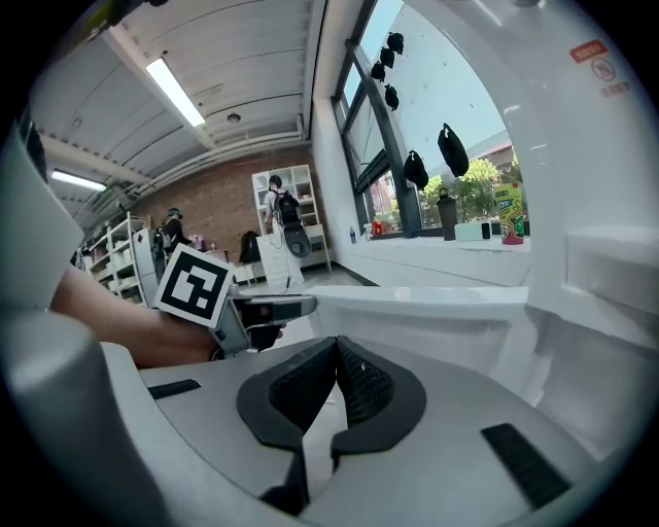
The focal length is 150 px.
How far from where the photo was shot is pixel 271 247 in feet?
7.383

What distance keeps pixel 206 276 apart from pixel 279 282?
7.717ft

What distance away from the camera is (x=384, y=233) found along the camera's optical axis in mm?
1545

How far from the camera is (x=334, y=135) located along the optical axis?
1748mm

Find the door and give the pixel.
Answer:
(412, 308)

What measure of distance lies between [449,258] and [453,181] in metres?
0.522

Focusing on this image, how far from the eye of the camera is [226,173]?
2426mm

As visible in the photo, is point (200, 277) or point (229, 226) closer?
point (200, 277)

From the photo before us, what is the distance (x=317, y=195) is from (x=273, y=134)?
139.5 cm

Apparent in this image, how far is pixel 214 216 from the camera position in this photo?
248.1 centimetres

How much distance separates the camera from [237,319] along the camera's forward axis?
0.431 ft

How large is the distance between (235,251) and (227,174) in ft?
5.078

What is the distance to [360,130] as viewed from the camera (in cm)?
130.6

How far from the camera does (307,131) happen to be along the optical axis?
2.439 metres

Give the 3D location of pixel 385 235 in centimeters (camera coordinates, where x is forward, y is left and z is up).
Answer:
(143.2, -45.8, 26.1)

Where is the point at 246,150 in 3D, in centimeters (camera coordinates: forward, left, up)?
(235.1, 172.8, 213.8)

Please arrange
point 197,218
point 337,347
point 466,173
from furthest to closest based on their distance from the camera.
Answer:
1. point 197,218
2. point 466,173
3. point 337,347

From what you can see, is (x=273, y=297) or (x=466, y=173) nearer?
(x=273, y=297)
